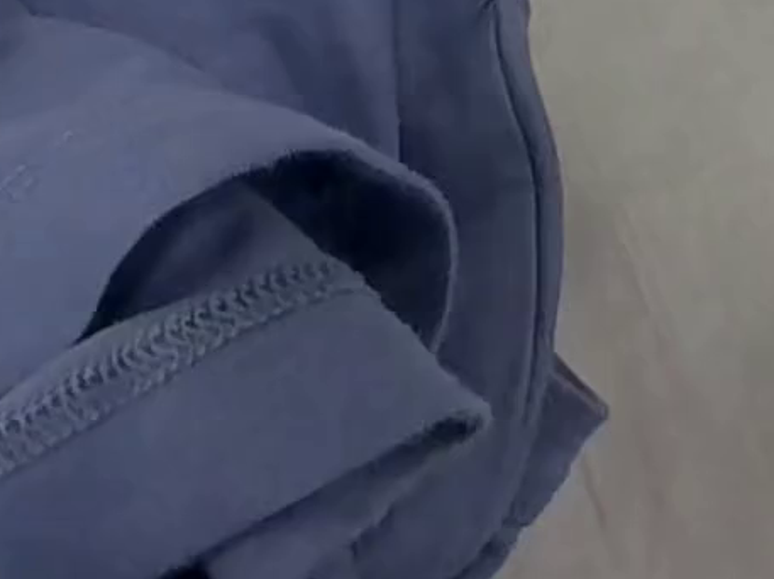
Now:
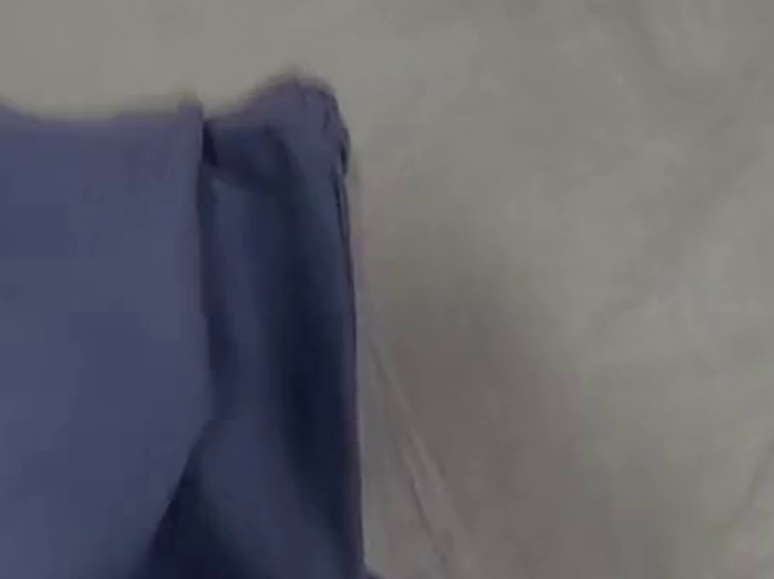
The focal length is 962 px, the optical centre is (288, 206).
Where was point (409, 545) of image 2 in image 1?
[623, 332]
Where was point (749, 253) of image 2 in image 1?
out of view
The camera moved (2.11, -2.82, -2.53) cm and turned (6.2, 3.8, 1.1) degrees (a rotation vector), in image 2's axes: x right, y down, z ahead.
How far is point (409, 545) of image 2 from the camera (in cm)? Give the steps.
Same point in image 1: (623, 332)
Lens distortion: too large to triangulate
Depth ≈ 16.6 cm
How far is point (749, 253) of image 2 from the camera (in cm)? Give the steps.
Same point in image 1: out of view, so can't triangulate
Depth ≈ 19.1 cm
